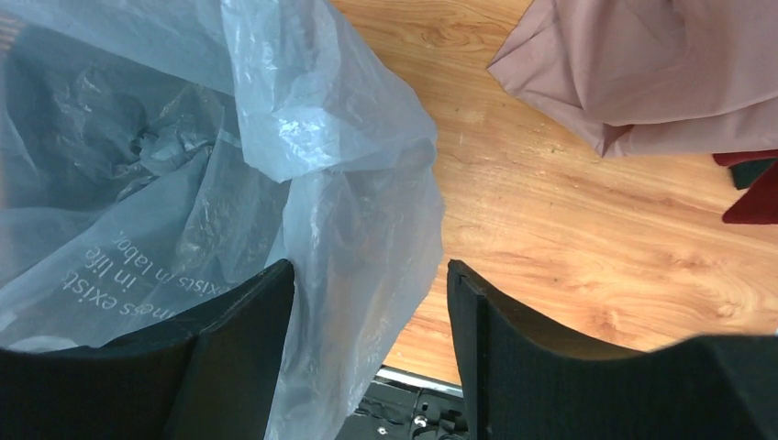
Operator: Cutting the print down the middle and keeping only the left piece, would you still have most of the pink cloth at (x=650, y=73)?
Options: yes | no
Robot: no
Operator: If the robot turns its camera a little to the right, does the bag at (x=217, y=137) move toward the middle of the view?
Options: yes | no
Robot: no
